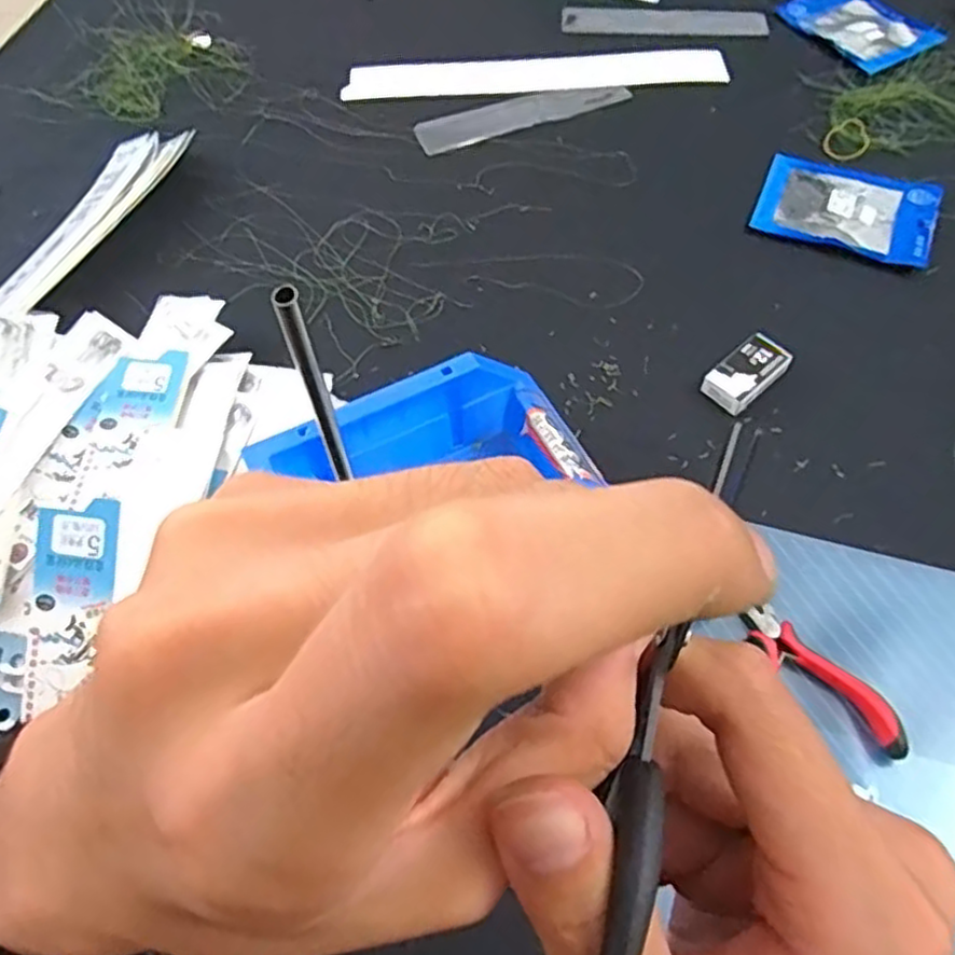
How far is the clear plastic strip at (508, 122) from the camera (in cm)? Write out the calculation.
Endpoints: (419, 144), (625, 88)
Real size ~ 19.5 cm
Size in pixels = sqrt((625 - 419)**2 + (144 - 88)**2) = 213 px
Focal length ~ 760 px
Distance from the camera = focal length * real size / size in pixels = 760 * 19.5 / 213 = 69.6 cm
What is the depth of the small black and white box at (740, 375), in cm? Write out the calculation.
Endpoints: (713, 403), (777, 343)
Real size ~ 6.0 cm
Size in pixels = sqrt((777 - 713)**2 + (403 - 343)**2) = 88 px
Distance from the camera = focal length * real size / size in pixels = 760 * 6.0 / 88 = 51.8 cm
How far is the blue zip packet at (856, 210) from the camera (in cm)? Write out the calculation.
Endpoints: (758, 195), (935, 230)
Real size ~ 14.7 cm
Size in pixels = sqrt((935 - 758)**2 + (230 - 195)**2) = 180 px
Distance from the camera = focal length * real size / size in pixels = 760 * 14.7 / 180 = 62.1 cm
